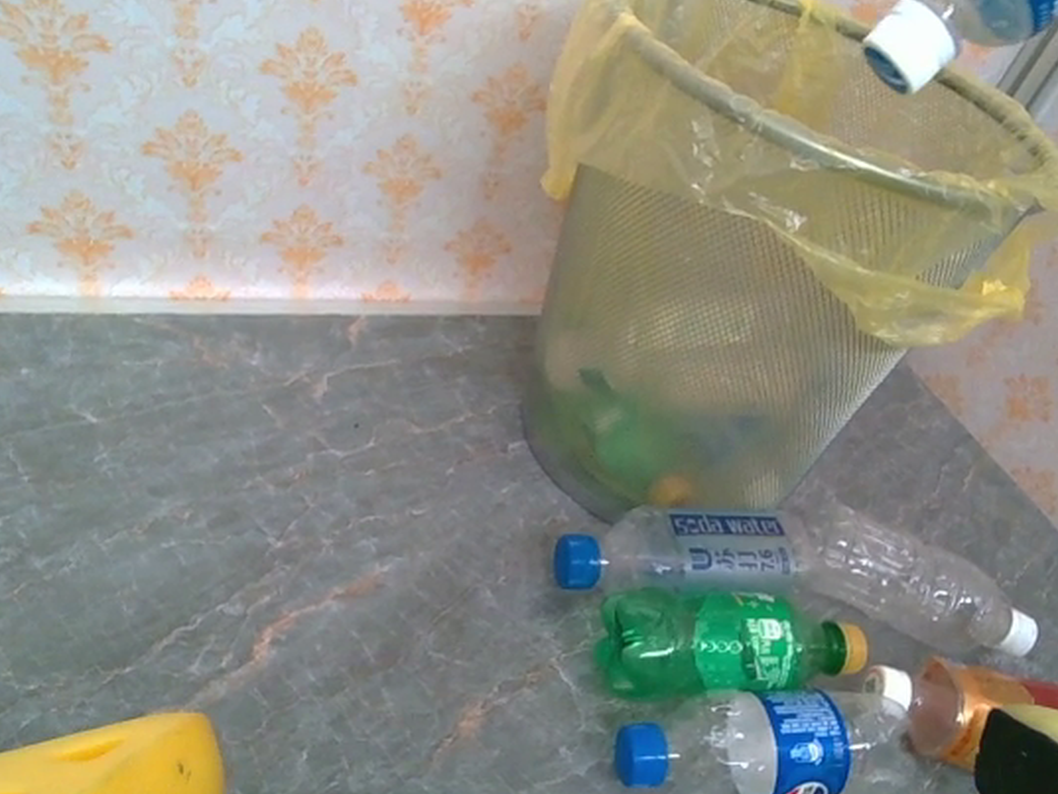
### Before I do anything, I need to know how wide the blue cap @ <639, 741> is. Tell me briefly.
2.6 cm, roughly.

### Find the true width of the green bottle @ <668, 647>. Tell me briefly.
Somewhere near 5.1 cm.

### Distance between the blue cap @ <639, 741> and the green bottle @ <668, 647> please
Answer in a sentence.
It's about 5.2 cm.

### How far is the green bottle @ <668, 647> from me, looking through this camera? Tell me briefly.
Estimated at 40.9 cm.

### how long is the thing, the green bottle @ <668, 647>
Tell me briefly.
Around 16.0 cm, longest side.

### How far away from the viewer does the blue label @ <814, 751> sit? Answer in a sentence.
I'd say 38.3 cm.

